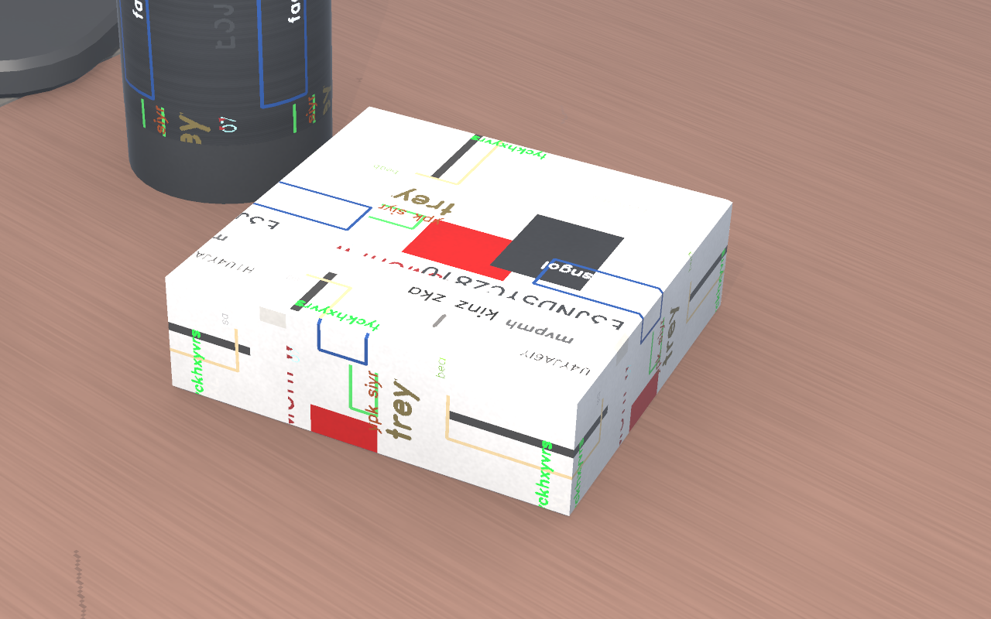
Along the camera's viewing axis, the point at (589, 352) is 34.6 cm out.
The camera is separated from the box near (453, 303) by 35.8 cm.
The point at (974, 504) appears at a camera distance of 35.7 cm.
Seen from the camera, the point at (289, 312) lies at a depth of 35.5 cm.
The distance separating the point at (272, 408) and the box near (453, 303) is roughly 4.1 cm.
